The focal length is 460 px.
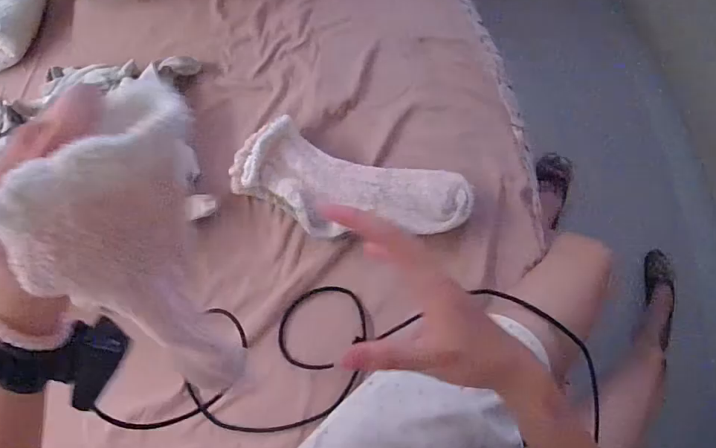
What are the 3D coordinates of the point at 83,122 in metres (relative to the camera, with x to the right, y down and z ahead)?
(-0.105, -0.044, 0.154)

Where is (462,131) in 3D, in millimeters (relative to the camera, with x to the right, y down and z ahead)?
(144, -125, 599)

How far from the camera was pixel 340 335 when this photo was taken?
0.51 m

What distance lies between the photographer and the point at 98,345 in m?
0.25

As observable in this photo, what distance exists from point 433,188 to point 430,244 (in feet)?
0.21

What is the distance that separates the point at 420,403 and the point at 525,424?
0.13 meters

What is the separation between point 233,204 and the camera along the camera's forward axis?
0.56 m

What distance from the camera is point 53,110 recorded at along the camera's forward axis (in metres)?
0.15

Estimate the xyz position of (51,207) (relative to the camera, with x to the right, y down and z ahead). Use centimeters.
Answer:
(-10.6, -0.9, 13.4)

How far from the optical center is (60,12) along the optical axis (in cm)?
67.5

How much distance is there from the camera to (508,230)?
547 millimetres

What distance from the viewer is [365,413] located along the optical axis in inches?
16.63

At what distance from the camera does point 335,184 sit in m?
0.53

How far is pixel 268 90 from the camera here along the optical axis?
2.009 feet
